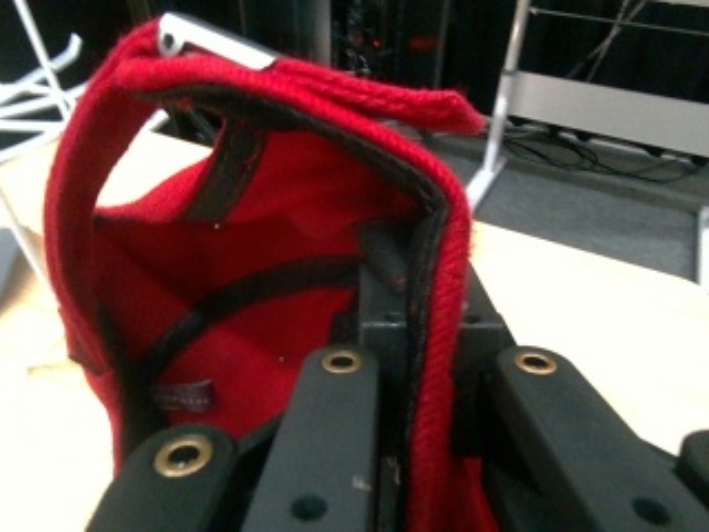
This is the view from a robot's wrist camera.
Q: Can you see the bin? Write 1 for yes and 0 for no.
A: 0
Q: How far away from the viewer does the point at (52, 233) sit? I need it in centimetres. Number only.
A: 9.8
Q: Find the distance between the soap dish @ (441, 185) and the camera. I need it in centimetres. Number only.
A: no soap dish visible
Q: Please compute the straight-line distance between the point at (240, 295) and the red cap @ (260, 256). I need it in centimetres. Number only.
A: 1.7
